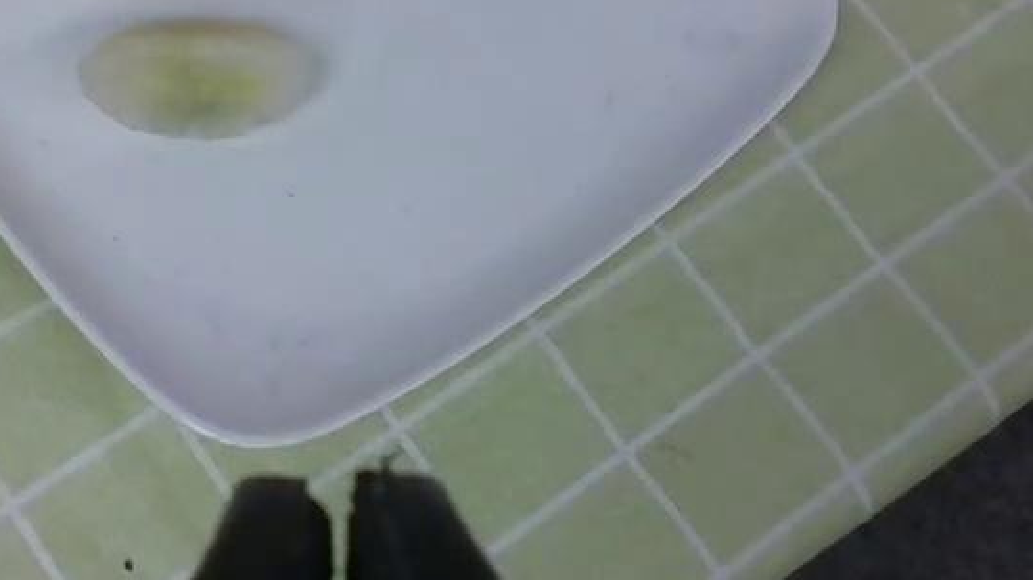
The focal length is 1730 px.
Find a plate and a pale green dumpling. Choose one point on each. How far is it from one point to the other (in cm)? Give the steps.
Plate: pixel (573, 29), depth ~ 49.5 cm
Pale green dumpling: pixel (207, 81), depth ~ 45.6 cm
Difference across the image ~ 10.4 cm
Depth difference = 49.5 - 45.6 = 3.9 cm
Total distance = sqrt(difference across the image**2 + depth difference**2) = sqrt(10.4**2 + 3.9**2) = 11.1 cm
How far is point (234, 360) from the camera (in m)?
0.447
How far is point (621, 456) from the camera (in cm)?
46.3
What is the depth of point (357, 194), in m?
0.471
